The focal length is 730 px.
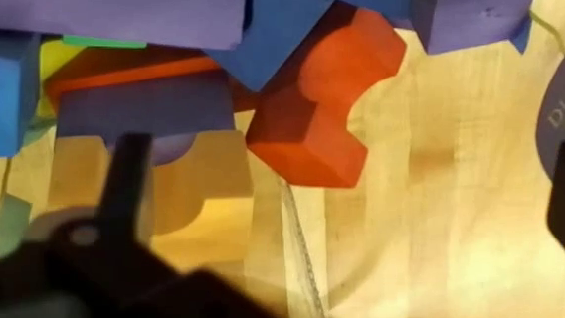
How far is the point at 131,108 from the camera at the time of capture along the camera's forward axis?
30.9 cm

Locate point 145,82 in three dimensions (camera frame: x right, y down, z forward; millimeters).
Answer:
(-61, -34, 320)

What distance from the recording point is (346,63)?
0.323m

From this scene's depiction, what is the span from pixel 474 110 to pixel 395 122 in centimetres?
4.8

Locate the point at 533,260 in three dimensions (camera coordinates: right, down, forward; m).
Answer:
(0.166, 0.066, 0.512)

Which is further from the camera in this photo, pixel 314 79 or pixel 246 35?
pixel 314 79

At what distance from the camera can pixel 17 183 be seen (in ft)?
1.037

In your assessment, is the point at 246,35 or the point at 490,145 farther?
the point at 490,145

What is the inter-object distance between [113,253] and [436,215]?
39.7cm

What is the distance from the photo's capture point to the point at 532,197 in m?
0.487

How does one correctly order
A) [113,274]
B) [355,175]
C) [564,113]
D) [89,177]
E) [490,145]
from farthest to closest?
1. [490,145]
2. [355,175]
3. [89,177]
4. [564,113]
5. [113,274]

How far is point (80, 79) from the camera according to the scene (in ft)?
1.044

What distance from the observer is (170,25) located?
0.266m

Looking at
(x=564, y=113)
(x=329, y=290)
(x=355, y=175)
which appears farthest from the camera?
(x=329, y=290)

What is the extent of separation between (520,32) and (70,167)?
18.0cm

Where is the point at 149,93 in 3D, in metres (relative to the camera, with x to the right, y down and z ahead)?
(-0.058, -0.028, 0.315)

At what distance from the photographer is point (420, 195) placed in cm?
47.8

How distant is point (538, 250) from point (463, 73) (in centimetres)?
14.5

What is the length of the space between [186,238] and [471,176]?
0.245 m

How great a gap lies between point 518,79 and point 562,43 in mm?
201

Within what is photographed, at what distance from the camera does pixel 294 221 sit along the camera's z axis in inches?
18.90

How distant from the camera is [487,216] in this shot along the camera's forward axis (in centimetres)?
49.0

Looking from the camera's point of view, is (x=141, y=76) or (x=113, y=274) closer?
(x=113, y=274)
